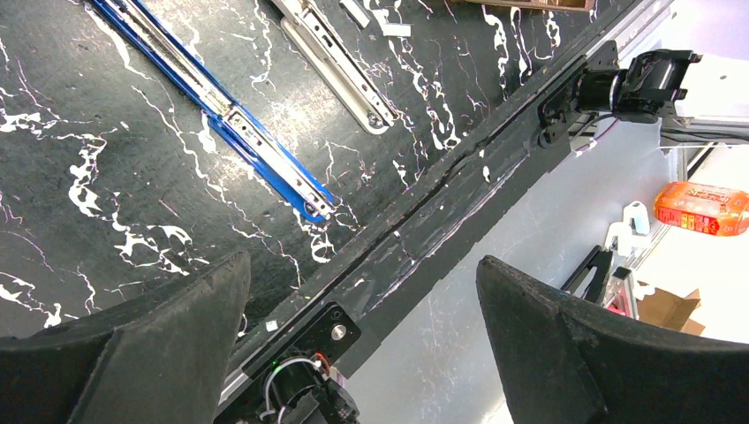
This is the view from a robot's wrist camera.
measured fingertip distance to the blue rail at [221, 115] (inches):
9.1
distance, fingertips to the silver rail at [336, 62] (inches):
10.5
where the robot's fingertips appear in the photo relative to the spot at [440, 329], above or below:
above
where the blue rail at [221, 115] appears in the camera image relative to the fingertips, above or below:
above
